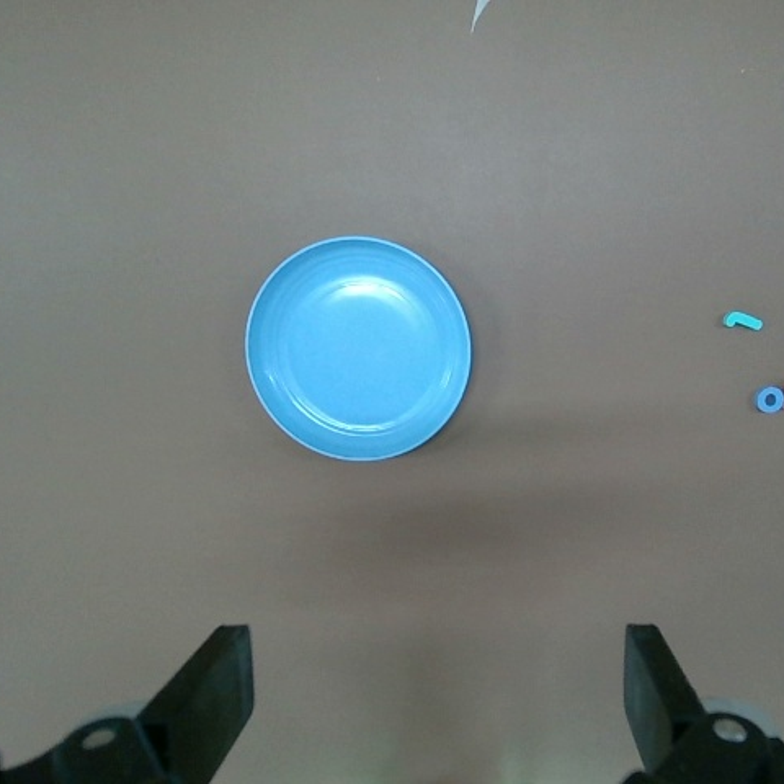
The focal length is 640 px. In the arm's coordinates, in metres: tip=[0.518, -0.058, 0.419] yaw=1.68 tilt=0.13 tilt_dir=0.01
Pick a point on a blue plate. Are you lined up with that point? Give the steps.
Blue plate: pixel (356, 327)
Spot straight below the gripper: (474, 365)
Offset right in the image ≈ -0.103 m
Offset up in the image ≈ 0.039 m
Image right, in the arm's axes = (cos(yaw), sin(yaw)) = (cos(1.68), sin(1.68)) = (-0.109, 0.994)
Image up, in the arm's axes = (-sin(yaw), cos(yaw)) = (-0.994, -0.109)
Move = offset right × image right + offset up × image up = -0.103 × (-0.109, 0.994) + 0.039 × (-0.994, -0.109) = (-0.028, -0.107) m
Target = tip + move = (0.518, -0.058) + (-0.028, -0.107) = (0.490, -0.165) m
Length of the move = √((-0.028)² + (-0.107)²) = 0.111 m
Lined up (within 0.02 m)? 0.111 ≥ 0.02, so no
